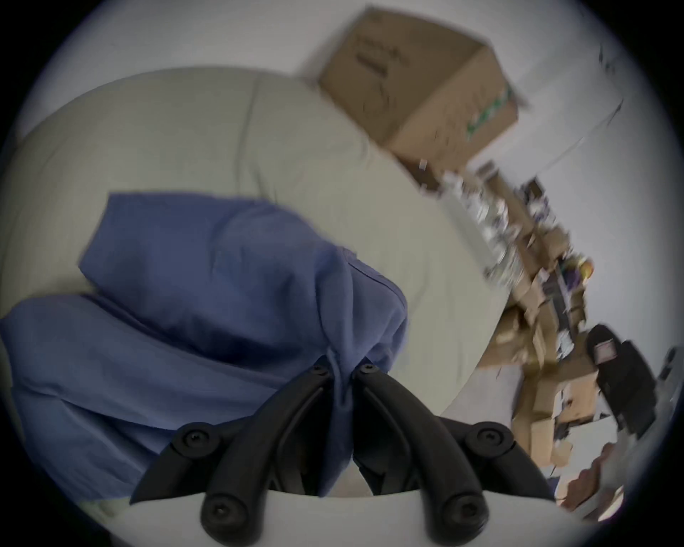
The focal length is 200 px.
From where the picture was taken, pixel (468, 332) is about 13.5 in away.
From the viewpoint of this photo, pixel (512, 203) is 41.7 in away.
Ranking pixel (339, 145) and pixel (374, 263) by depth, the farther comes out as pixel (339, 145).
